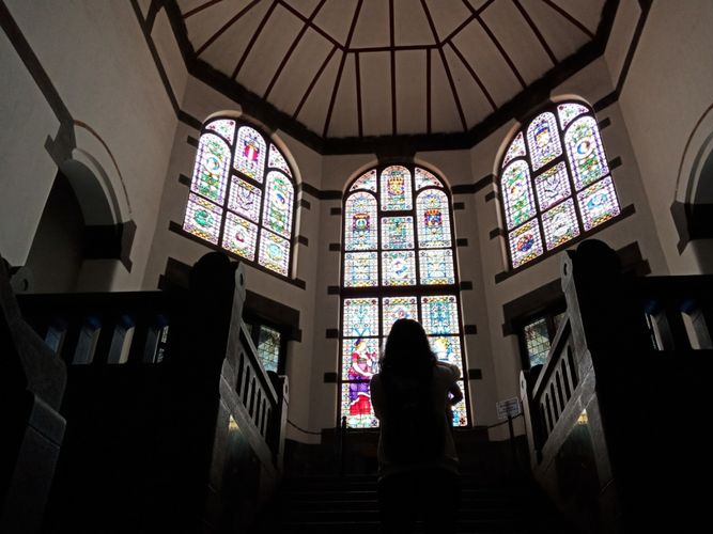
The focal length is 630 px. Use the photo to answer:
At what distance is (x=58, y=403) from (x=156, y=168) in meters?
7.25

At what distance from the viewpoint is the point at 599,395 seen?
3187mm

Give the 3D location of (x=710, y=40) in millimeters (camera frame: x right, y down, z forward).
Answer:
(3835, -2461, 6720)

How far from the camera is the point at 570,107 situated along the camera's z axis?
1038 cm

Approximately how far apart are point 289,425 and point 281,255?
2870mm

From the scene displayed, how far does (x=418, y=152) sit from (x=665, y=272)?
529 cm

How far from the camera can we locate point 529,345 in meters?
9.34

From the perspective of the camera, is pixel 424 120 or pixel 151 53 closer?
pixel 151 53

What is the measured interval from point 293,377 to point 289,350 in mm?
436

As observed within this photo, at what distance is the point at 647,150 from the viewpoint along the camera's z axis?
8537mm

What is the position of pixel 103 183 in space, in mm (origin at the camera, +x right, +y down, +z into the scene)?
(-3013, -998, 7496)

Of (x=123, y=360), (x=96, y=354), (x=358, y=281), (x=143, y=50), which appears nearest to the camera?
(x=96, y=354)

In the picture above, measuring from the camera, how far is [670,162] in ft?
25.8

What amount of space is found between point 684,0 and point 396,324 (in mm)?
6726

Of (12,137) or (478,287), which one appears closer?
(12,137)

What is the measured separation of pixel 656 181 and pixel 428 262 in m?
3.83

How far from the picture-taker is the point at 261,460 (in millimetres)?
4719

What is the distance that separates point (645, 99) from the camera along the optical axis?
8.53m

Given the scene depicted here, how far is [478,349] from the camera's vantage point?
9611 mm

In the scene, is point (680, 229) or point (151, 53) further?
point (151, 53)

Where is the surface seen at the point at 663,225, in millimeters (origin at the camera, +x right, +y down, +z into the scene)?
(3980, -533, 8053)

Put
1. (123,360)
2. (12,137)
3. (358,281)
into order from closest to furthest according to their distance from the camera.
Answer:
(12,137) < (123,360) < (358,281)

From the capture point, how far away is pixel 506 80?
1109cm
